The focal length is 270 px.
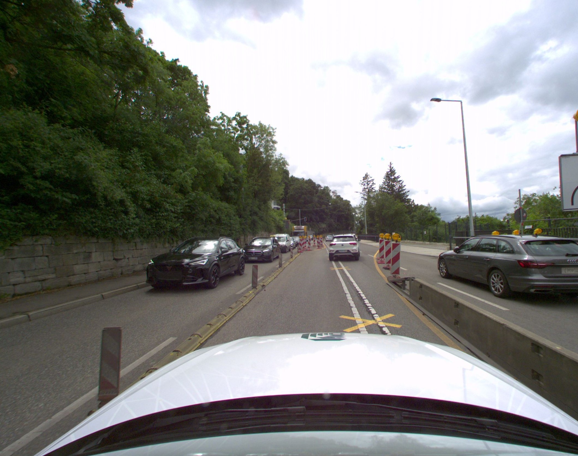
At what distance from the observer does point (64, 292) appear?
7.34 metres

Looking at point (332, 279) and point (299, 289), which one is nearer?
point (299, 289)

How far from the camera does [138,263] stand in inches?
436

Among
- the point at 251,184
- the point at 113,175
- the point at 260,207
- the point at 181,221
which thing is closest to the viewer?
the point at 113,175

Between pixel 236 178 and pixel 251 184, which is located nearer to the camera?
pixel 236 178

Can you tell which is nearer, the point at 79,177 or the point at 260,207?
the point at 79,177

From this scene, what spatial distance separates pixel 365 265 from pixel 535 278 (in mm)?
7993

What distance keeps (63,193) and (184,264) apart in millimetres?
3587

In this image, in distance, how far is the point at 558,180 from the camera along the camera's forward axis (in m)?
6.84

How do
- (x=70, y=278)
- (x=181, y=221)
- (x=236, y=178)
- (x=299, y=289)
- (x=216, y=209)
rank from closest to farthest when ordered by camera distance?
(x=299, y=289)
(x=70, y=278)
(x=181, y=221)
(x=216, y=209)
(x=236, y=178)

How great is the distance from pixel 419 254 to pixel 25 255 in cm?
1894

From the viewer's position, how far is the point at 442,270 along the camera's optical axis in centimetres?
852

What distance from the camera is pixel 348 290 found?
716cm

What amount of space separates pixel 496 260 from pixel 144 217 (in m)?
11.8

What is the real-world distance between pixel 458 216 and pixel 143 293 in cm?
3395

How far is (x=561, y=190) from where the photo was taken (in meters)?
6.83

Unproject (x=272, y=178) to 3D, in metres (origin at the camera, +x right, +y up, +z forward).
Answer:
(-1.76, 5.98, 33.12)

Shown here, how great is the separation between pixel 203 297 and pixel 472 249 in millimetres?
7329

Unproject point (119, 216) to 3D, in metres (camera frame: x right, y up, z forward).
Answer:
(-5.72, 0.38, 9.90)

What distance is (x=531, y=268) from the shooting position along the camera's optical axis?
15.9 ft

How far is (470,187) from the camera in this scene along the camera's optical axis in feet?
52.8

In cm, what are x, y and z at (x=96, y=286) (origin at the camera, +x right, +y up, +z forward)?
(-528, -164, 809)

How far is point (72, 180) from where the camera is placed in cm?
797
